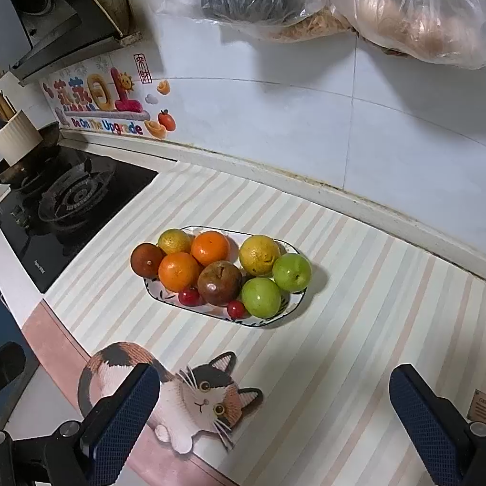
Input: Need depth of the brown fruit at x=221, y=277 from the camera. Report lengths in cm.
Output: 40.8
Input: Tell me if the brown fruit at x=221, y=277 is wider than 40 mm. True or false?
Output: True.
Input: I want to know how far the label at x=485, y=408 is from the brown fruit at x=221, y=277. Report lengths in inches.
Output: 17.5
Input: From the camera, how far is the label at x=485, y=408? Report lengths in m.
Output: 0.328
